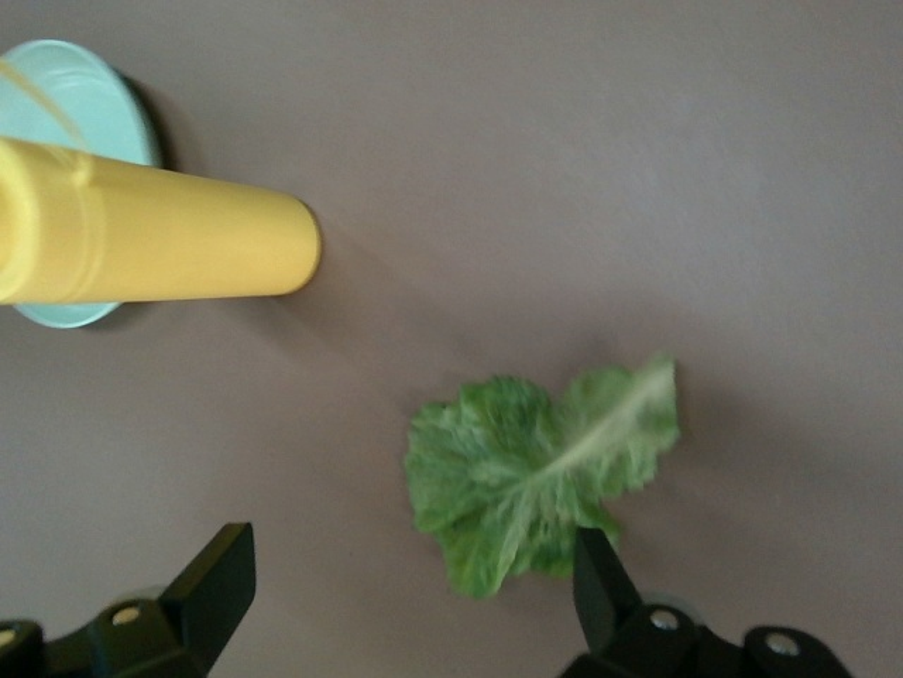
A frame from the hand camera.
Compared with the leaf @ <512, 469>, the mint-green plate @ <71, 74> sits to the left in the photo.
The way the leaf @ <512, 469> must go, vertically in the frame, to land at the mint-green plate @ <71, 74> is up.
